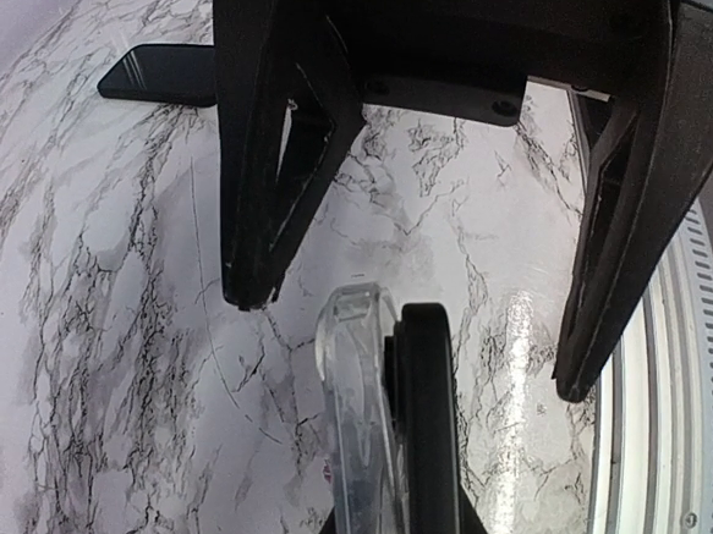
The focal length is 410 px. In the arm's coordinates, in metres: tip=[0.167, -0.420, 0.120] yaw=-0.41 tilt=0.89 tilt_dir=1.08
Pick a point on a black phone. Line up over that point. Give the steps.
Black phone: at (428, 447)
Where the gripper would land: (403, 499)
Offset right in the image ≈ 0.000 m
Offset up in the image ≈ 0.011 m
Image right, in the arm's axes = (cos(yaw), sin(yaw)) = (cos(-0.41), sin(-0.41)) = (0.917, -0.399)
Image up, in the arm's axes = (-sin(yaw), cos(yaw)) = (0.399, 0.917)
Move = offset right × image right + offset up × image up = 0.000 × (0.917, -0.399) + 0.011 × (0.399, 0.917) = (0.004, 0.010) m
Target = tip + move = (0.167, -0.420) + (0.004, 0.010) = (0.171, -0.410) m
Distance to move = √(0.004² + 0.010²) = 0.011 m
Lined up already (within 0.02 m)? 0.011 < 0.02, so yes
